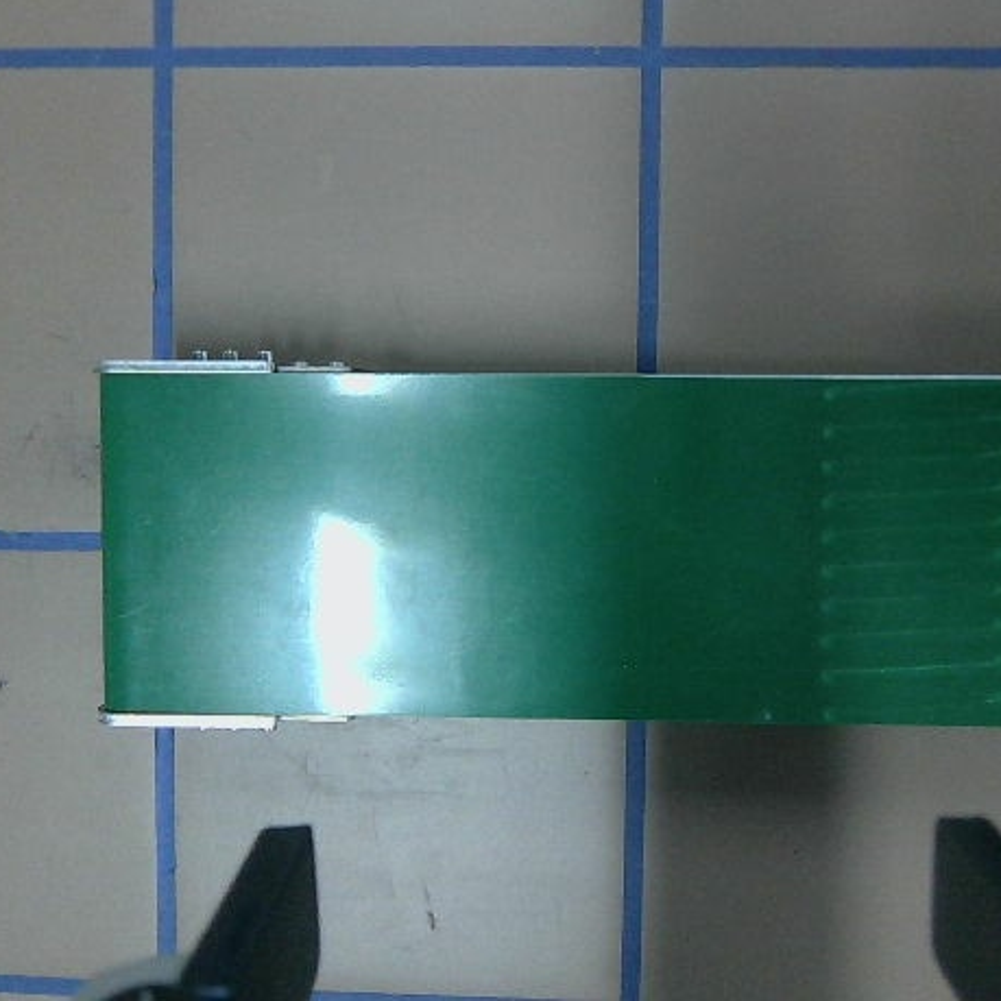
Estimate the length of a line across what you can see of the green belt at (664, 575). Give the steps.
Actual size ≈ 14.6 cm
Edge pixels: (663, 718), (666, 378)
Size in pixels = √((666 − 663)² + (718 − 378)²) = 340 px
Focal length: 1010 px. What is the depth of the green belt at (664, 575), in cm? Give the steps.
Distance from the camera = focal length × actual size / size in pixels = 1010 × 14.6 / 340 = 43.4 cm
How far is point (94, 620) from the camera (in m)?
0.517
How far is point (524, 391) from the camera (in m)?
0.430
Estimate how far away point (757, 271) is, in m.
0.495
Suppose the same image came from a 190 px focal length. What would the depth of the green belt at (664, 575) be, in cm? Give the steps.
Distance from the camera = focal length × actual size / size in pixels = 190 × 14.6 / 340 = 8.2 cm
